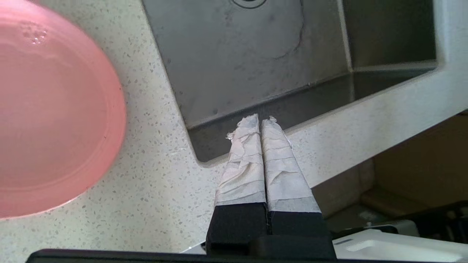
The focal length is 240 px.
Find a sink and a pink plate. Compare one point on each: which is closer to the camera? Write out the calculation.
Sink: at (256, 54), depth: about 54.9 cm
Pink plate: at (51, 117), depth: about 23.9 cm
Comparison: 23.9 < 54.9
Closer: pink plate
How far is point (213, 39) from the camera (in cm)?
51.3
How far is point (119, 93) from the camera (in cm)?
23.8
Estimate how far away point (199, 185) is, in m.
0.31
